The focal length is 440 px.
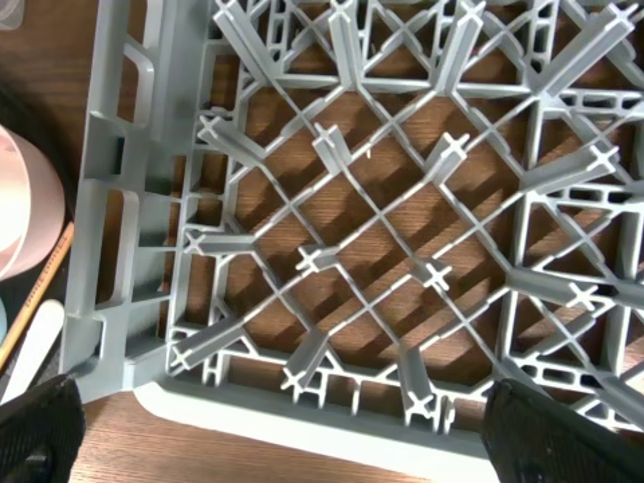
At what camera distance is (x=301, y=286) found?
0.28 m

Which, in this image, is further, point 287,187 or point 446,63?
point 287,187

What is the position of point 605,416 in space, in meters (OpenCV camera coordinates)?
(0.153, 0.095, 0.248)

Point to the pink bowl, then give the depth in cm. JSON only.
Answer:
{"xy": [44, 201], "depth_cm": 27.3}

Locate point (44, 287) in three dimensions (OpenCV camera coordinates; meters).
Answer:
(-0.201, 0.034, 0.299)

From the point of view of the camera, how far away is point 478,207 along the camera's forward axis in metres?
0.27

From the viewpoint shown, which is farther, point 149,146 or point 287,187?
point 287,187

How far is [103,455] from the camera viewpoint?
0.31 m

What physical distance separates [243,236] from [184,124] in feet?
0.27

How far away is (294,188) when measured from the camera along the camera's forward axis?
0.28 m

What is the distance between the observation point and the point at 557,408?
0.08m

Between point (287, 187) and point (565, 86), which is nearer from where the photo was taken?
point (565, 86)

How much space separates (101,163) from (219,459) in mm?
214

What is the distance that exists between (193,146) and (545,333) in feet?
0.79

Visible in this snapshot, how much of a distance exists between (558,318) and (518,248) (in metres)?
0.05

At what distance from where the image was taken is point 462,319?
0.26m

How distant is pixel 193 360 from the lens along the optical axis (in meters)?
0.20

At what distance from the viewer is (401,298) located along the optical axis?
27.5 centimetres
